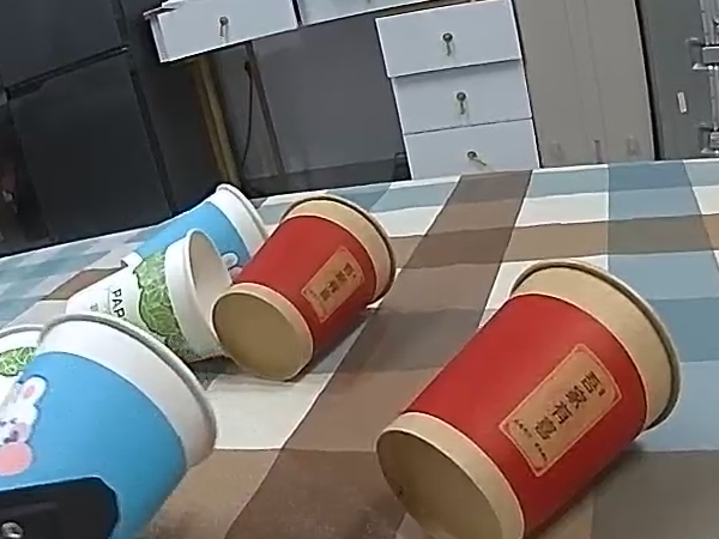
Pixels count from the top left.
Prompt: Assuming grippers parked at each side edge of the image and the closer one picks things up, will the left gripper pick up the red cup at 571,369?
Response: no

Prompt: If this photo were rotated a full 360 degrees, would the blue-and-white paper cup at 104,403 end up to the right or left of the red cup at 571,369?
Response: left

